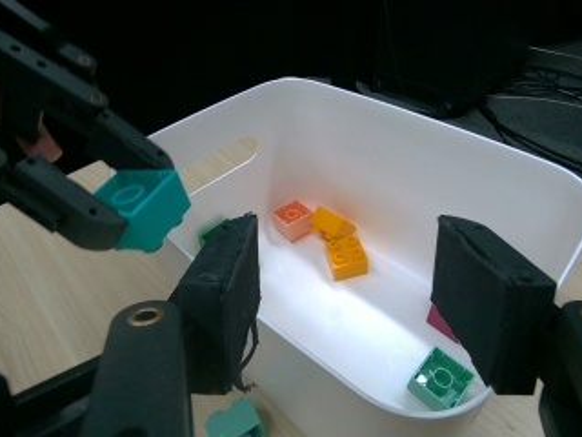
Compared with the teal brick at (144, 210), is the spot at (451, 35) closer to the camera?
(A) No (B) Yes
(A)

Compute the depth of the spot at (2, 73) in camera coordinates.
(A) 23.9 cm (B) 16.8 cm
(B)

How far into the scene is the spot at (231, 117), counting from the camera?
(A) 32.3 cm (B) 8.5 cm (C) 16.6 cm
(A)

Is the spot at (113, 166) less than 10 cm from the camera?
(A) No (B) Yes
(A)

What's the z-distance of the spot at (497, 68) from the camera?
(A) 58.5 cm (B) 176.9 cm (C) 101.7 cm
(B)

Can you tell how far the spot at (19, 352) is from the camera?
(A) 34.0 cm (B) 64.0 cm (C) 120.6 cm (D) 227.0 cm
(A)

